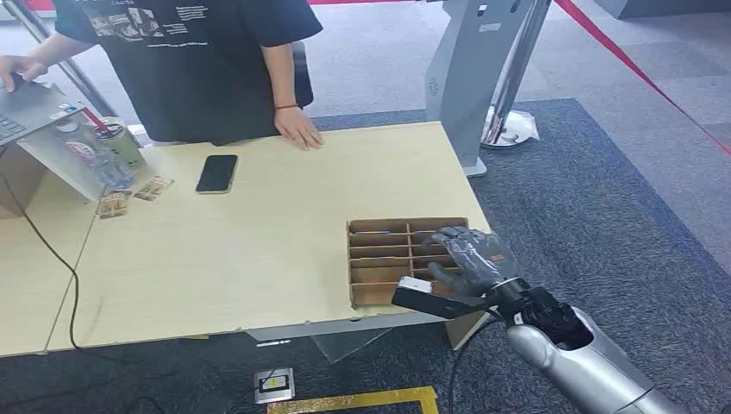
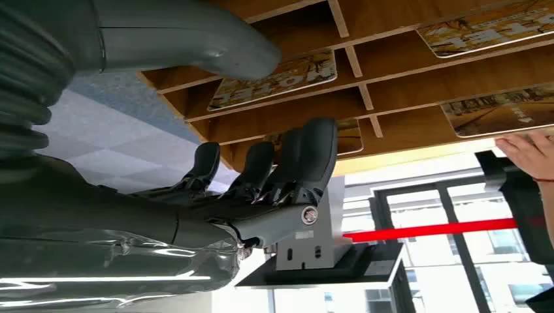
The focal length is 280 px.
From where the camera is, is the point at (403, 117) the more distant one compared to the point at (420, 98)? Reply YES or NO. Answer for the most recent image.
YES.
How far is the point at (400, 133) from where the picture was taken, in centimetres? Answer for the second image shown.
Around 20.1 cm.
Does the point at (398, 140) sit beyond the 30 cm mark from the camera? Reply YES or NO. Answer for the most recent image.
NO.
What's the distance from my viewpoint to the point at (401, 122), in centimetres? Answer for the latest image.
Around 20.4 cm.
